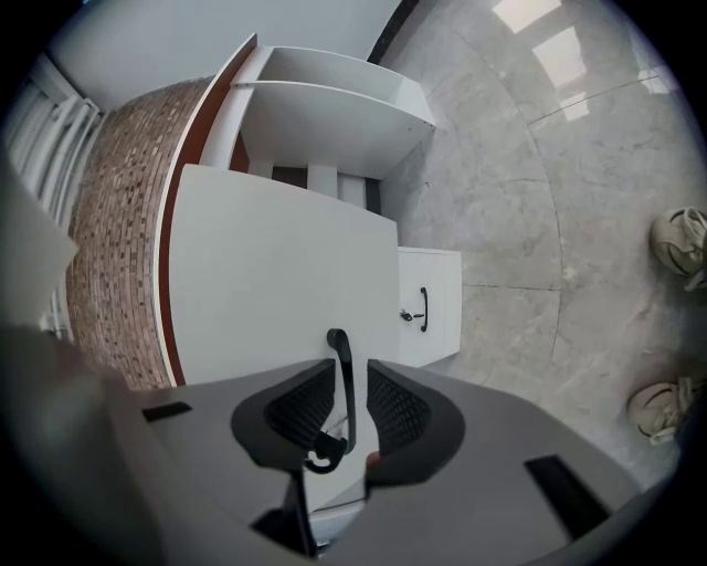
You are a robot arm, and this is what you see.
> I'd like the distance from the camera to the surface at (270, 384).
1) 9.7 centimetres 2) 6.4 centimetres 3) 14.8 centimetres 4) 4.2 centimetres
2)
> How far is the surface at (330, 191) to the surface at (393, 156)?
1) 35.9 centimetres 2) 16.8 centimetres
1)
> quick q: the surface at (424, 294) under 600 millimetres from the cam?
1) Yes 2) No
1)
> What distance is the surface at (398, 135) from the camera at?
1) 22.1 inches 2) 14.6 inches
1)
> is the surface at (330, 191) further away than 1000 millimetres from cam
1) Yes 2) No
2)
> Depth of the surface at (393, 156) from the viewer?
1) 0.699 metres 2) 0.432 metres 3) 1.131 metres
1)
